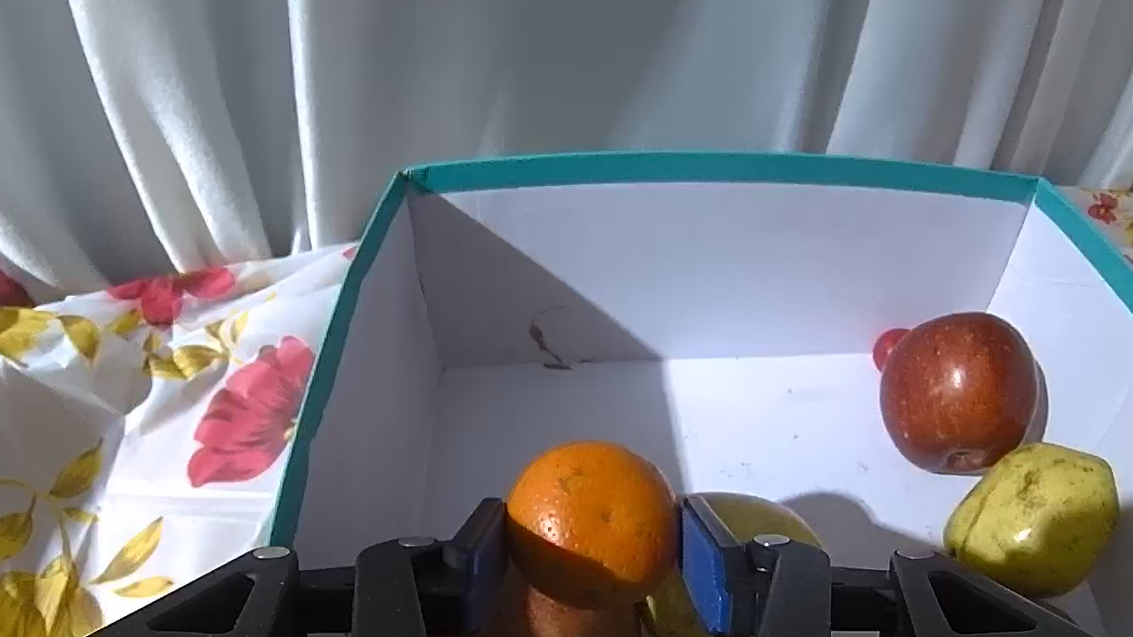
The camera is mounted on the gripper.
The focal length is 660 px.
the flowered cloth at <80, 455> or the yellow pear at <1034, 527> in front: the yellow pear
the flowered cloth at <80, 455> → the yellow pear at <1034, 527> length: 42.0 cm
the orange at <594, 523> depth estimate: 12.5 cm
